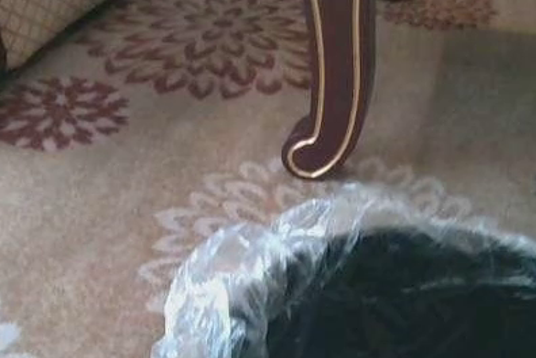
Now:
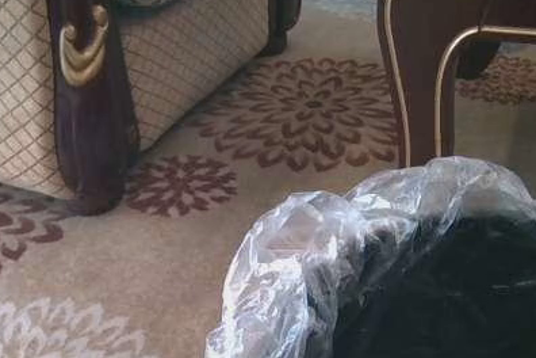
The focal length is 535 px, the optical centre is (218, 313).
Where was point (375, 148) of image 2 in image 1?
[290, 74]
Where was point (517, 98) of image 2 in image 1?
[444, 24]
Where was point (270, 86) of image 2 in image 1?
[173, 0]
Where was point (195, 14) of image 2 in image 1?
out of view
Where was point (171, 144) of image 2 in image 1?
[52, 63]
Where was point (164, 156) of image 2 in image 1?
[42, 78]
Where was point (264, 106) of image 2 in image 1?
[166, 23]
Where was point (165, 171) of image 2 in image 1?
[43, 96]
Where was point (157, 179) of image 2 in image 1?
[32, 105]
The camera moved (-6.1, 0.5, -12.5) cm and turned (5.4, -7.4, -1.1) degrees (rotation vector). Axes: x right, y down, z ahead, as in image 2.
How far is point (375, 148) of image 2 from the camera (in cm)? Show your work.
In image 1: (290, 74)
Lens distortion: small
Corrected for the turn = (290, 74) rotated by (-5.4, 7.4, 1.1) degrees = (362, 129)
Disparity in y = 129 − 148 = -19 px
Pixels from centre = 129 − 313 = -184 px
Depth = (focal length × move down − pixels from centre × move ahead) / disparity = (535 × 0.5 − (-184) × (-12.5)) / (-19) = (267.5 − 2300) / (-19) = -2032.5 / (-19) = 107.0 cm
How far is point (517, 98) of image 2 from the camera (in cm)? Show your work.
In image 1: (444, 24)
Lens distortion: small
Corrected for the turn = (444, 24) rotated by (-5.4, 7.4, 1.1) degrees = (523, 75)
Disparity in y = 75 − 98 = -23 px
Pixels from centre = 75 − 313 = -238 px
Depth = (focal length × move down − pixels from centre × move ahead) / disparity = (535 × 0.5 − (-238) × (-12.5)) / (-23) = (267.5 − 2975) / (-23) = -2707.5 / (-23) = 117.7 cm
